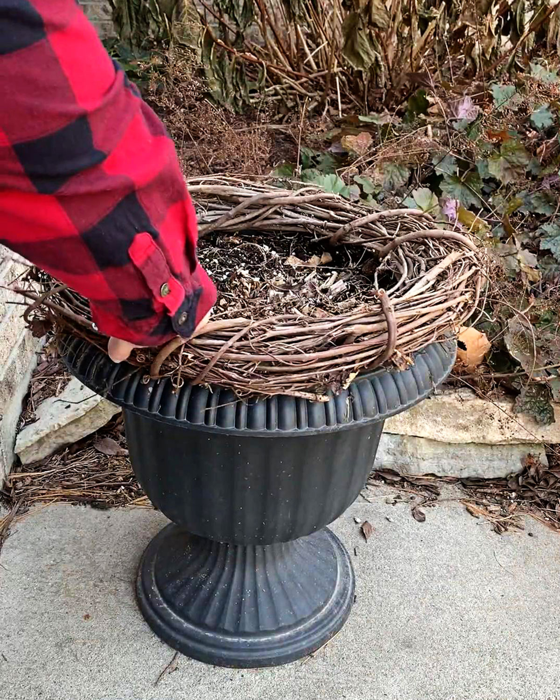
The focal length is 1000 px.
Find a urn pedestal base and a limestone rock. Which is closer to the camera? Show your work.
Urn pedestal base: at (244, 597), depth: about 114.8 cm
Limestone rock: at (452, 458), depth: about 141.6 cm
Comparison: 114.8 < 141.6
Answer: urn pedestal base
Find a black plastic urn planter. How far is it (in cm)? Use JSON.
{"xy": [251, 503], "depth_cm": 100.8}
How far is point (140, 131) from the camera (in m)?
0.701
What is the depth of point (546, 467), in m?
1.419
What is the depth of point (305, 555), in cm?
121.6
